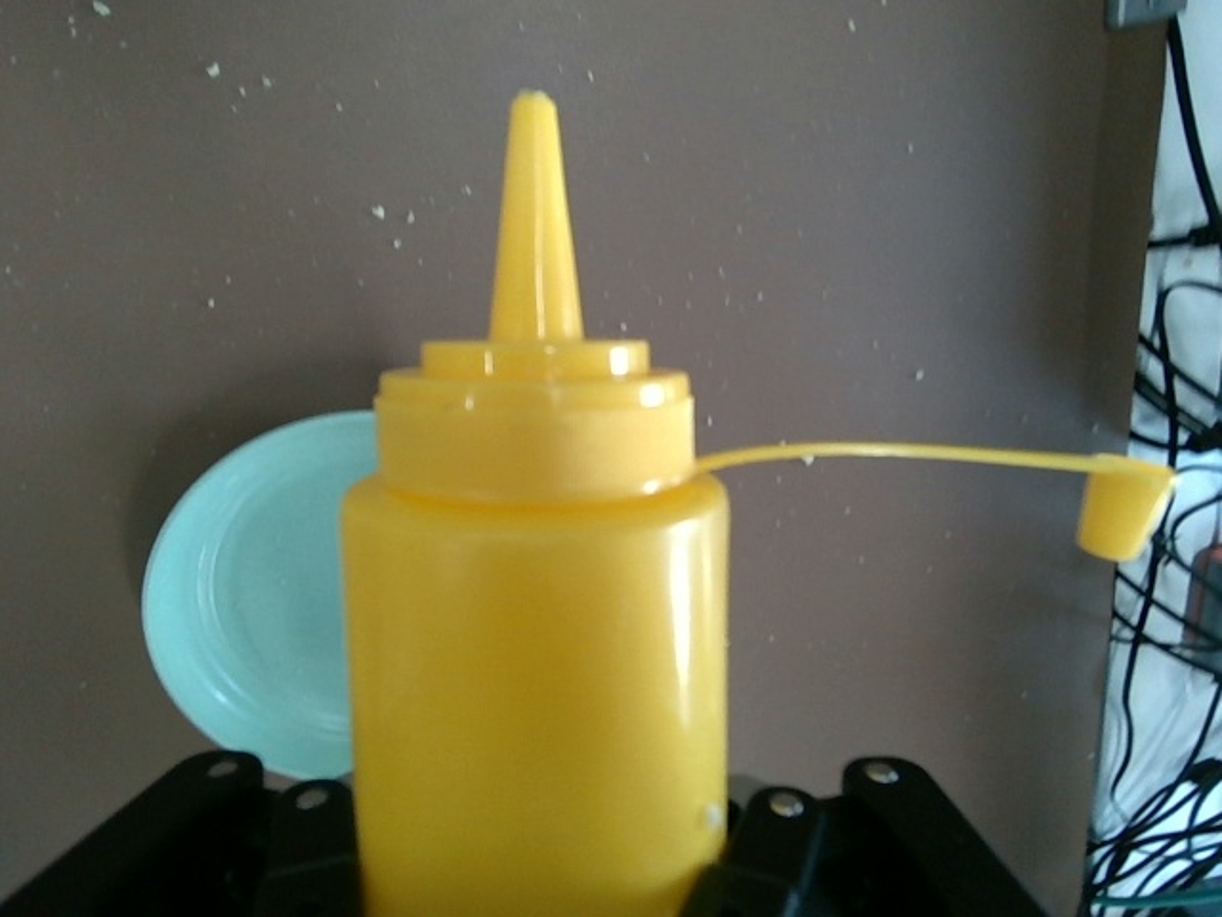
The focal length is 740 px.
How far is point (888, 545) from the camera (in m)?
0.45
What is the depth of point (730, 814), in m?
0.11
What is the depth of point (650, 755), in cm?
8.7
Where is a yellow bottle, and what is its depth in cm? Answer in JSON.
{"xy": [537, 533], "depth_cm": 7.6}
